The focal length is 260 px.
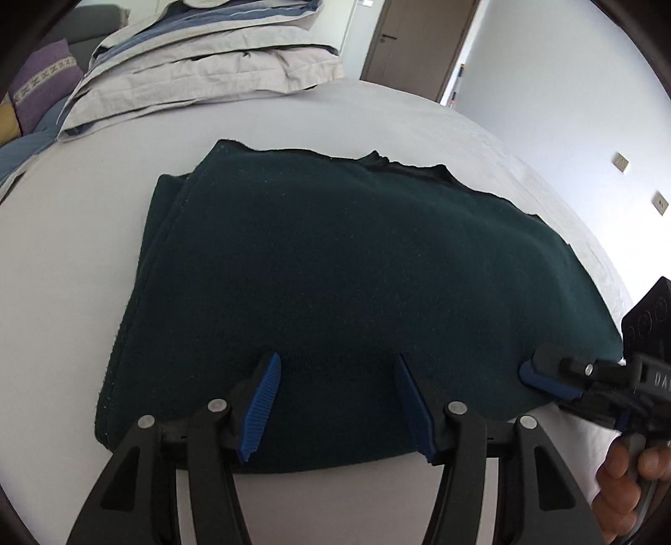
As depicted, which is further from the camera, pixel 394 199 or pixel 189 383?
pixel 394 199

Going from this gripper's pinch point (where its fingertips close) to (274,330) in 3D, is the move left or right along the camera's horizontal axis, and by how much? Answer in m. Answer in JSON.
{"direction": "left", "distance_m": 0.029}

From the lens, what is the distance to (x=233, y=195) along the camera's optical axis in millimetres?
164

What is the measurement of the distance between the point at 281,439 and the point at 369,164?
260 mm

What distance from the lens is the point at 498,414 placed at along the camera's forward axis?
0.384 ft

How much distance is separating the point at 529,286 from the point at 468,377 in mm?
123

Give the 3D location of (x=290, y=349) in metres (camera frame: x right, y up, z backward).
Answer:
(-0.021, -0.029, -0.117)

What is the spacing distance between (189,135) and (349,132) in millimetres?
242

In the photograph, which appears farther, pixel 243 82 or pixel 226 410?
pixel 243 82

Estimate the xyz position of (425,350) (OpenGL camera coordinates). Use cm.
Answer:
(4.9, -3.4, -13.1)

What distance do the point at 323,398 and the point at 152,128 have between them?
0.468 meters

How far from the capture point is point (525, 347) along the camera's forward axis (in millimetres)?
148

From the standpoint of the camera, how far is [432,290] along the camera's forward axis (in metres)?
0.152

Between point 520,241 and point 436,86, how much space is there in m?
2.768

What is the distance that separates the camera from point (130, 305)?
0.346ft

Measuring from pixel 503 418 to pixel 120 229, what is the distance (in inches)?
12.15

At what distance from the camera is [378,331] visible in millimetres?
131

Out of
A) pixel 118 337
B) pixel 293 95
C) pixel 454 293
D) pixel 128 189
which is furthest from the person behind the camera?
pixel 293 95

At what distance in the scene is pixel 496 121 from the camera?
1.445 metres

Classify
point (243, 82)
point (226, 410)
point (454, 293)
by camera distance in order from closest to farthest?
point (226, 410) → point (454, 293) → point (243, 82)

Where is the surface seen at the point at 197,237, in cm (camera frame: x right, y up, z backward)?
(-8.4, 3.1, -13.7)

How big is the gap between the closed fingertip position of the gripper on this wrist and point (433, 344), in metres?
0.055

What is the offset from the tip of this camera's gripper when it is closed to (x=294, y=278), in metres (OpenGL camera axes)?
(-0.022, 0.040, -0.006)

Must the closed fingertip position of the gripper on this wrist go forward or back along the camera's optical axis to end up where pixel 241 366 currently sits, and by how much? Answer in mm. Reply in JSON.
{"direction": "back", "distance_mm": 23}

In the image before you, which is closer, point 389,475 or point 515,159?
point 389,475

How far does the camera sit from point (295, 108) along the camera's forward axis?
1.278ft

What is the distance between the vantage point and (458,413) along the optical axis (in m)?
0.072
